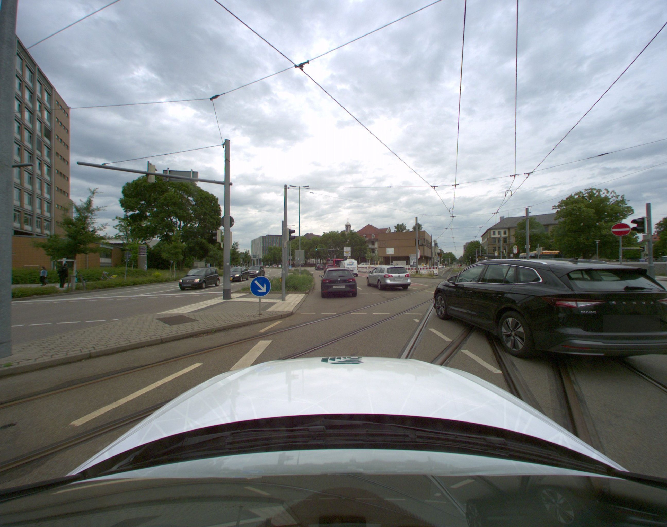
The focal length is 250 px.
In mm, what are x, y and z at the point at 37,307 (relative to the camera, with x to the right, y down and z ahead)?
(-13077, 1968, 10864)

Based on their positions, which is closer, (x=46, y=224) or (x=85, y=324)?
(x=85, y=324)

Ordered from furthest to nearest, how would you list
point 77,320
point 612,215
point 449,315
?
1. point 612,215
2. point 77,320
3. point 449,315

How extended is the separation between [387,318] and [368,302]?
312cm

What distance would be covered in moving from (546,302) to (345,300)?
7.97 meters

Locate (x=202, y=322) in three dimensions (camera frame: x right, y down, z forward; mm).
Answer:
(-3489, 1526, 6405)

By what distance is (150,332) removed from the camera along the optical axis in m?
5.45

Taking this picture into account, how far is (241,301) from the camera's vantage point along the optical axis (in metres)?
11.0

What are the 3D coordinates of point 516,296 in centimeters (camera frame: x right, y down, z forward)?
(286, 55, 400)

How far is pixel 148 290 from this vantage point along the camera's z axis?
740 inches

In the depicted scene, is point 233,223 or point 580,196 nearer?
point 233,223

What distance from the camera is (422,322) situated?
657 centimetres

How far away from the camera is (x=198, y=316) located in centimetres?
731

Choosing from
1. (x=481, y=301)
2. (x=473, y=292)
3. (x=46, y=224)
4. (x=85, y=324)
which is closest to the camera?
(x=481, y=301)

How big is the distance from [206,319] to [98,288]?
761 inches

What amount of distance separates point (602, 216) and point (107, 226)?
320 feet

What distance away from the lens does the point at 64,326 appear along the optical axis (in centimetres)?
684

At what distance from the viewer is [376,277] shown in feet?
51.7

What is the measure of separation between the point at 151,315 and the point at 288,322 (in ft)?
13.5

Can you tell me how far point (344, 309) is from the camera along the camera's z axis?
8.63m

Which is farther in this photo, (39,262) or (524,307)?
(39,262)

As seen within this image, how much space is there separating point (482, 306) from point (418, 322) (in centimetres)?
198

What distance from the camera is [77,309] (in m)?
10.0
